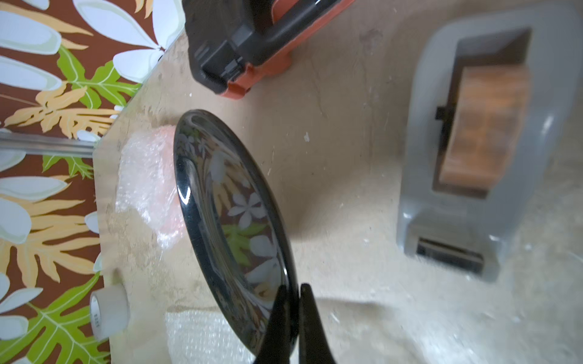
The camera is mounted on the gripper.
pixel of the grey tape dispenser	[473, 150]
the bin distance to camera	not in the image
